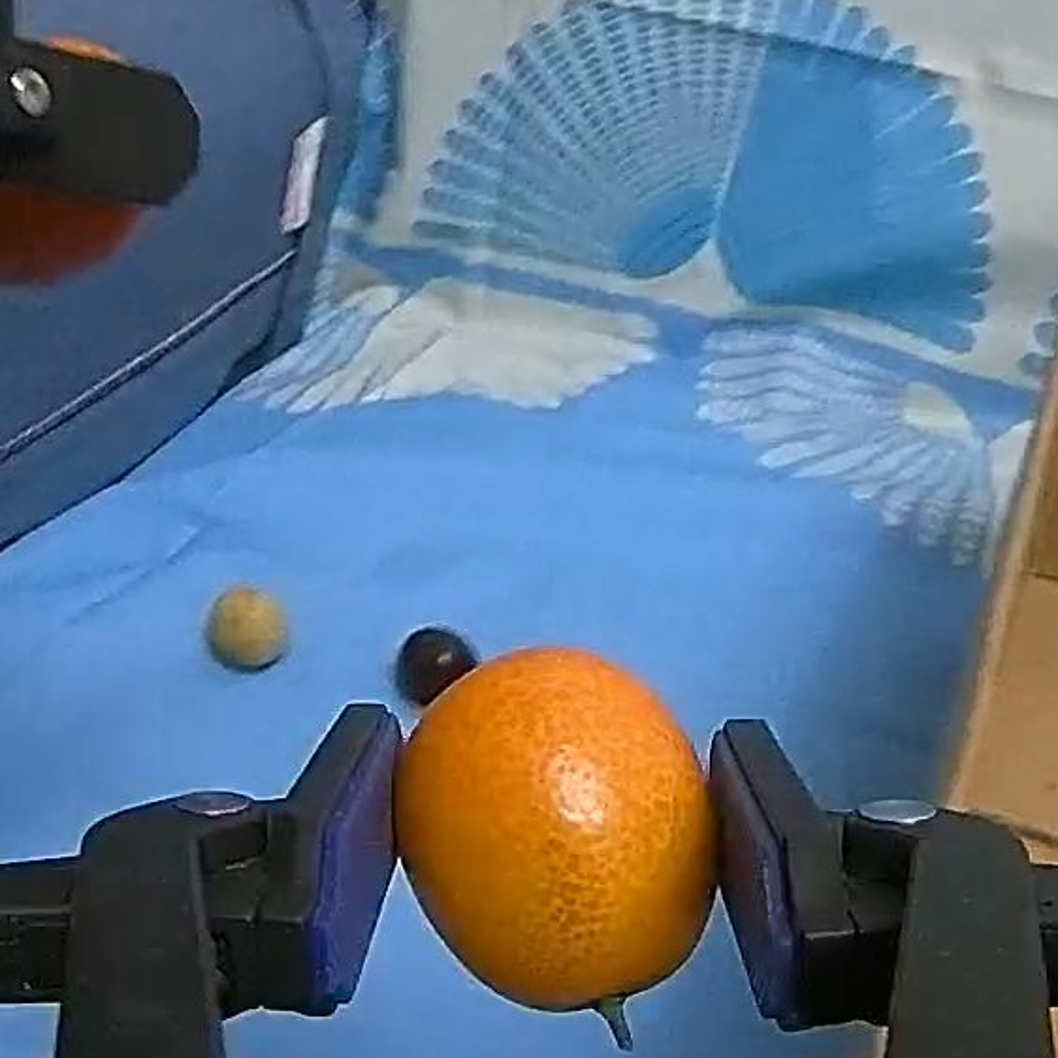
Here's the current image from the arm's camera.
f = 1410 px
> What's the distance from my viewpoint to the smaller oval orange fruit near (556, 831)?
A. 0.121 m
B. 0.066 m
A. 0.121 m
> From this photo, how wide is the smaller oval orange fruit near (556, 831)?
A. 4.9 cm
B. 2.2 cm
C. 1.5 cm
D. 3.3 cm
D. 3.3 cm
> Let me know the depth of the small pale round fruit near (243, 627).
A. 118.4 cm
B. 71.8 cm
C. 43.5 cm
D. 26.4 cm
C. 43.5 cm
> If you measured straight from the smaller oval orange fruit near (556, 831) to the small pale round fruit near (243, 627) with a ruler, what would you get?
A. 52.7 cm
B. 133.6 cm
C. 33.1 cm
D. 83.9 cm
C. 33.1 cm
